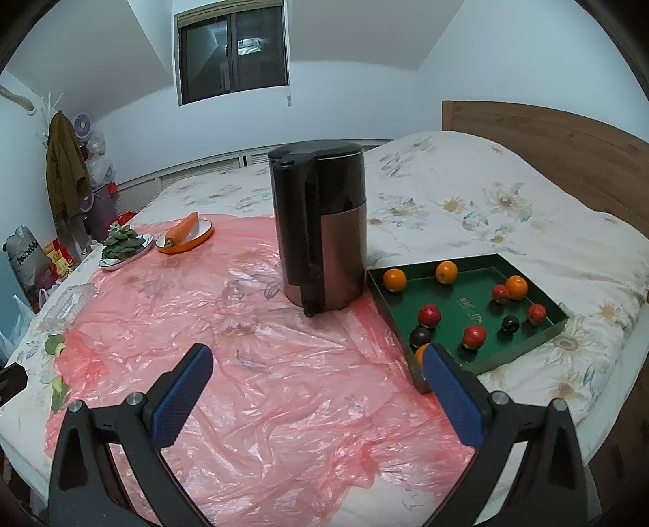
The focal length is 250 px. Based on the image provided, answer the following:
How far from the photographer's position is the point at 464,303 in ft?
1.151

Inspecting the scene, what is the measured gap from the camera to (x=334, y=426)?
0.198 metres

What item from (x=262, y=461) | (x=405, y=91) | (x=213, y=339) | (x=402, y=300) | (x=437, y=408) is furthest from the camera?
(x=405, y=91)

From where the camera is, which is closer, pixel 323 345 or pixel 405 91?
pixel 323 345

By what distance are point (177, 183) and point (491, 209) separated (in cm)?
157.8

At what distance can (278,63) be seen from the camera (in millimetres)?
1473

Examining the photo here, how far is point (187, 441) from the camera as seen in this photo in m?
0.178

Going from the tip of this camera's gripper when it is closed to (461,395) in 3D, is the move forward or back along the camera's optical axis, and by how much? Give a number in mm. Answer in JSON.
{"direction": "back", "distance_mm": 62}

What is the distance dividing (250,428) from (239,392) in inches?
1.88

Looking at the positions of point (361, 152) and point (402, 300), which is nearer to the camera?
point (361, 152)

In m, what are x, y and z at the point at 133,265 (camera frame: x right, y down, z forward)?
(-0.458, -0.016, 0.499)

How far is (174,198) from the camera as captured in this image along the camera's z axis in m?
1.001

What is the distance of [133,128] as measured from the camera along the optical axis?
1.461 m

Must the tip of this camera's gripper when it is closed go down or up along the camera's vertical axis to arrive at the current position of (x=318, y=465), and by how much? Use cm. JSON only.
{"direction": "down", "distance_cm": 12.9}

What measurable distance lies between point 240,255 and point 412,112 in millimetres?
2098

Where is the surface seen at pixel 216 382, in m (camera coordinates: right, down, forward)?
(-0.117, 0.127, 0.251)

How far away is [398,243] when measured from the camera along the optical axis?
51.4 cm

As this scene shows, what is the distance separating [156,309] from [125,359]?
0.119 meters

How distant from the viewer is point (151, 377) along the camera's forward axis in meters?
0.245

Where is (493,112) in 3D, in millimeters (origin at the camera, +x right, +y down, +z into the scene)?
(1011, -916, 941)

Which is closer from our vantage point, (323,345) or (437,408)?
(437,408)

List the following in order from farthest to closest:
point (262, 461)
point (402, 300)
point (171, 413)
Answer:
point (402, 300) > point (262, 461) > point (171, 413)

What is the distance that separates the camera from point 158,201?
1009 mm

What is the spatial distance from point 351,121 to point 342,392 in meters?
2.083

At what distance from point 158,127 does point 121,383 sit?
2193mm

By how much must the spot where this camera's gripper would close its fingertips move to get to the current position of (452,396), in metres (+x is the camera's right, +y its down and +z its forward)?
(0.048, 0.009, -0.055)

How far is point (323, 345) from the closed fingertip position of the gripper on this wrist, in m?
0.180
